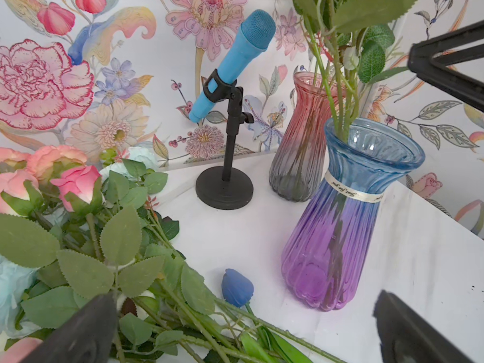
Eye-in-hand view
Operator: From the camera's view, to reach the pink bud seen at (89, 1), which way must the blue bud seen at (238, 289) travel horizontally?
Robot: left
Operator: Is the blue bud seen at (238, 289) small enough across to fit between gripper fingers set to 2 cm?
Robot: No
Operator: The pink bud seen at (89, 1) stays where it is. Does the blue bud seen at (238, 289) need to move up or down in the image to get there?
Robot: up
